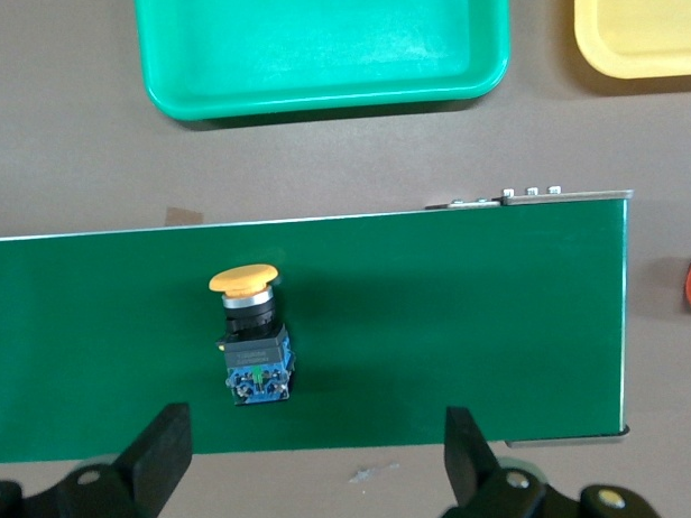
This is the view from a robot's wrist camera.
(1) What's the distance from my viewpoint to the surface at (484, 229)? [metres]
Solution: ~0.261 metres.
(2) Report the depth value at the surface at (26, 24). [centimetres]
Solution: ~32.5 centimetres.
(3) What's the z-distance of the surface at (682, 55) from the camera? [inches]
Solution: ~11.4 inches.
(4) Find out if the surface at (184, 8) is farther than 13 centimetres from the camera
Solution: Yep.
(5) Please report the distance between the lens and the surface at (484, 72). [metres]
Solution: ~0.298 metres.
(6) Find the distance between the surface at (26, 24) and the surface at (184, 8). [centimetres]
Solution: ~12.0 centimetres.
